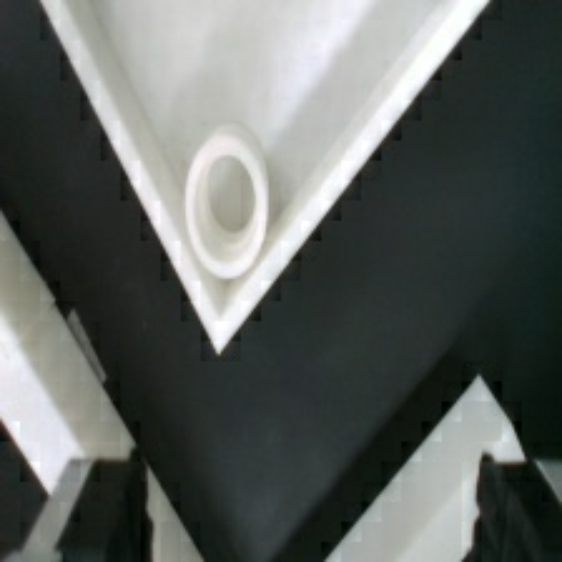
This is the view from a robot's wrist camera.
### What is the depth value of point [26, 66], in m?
Point [26, 66] sits about 0.171 m away.

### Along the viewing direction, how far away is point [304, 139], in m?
0.181 m.

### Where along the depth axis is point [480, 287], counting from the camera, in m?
Its depth is about 0.197 m.

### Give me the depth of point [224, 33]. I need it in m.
It's 0.172 m away.

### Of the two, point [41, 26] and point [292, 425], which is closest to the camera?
Looks like point [41, 26].

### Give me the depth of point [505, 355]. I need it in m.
About 0.204 m from the camera.

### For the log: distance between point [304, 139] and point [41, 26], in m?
It's about 0.116 m.

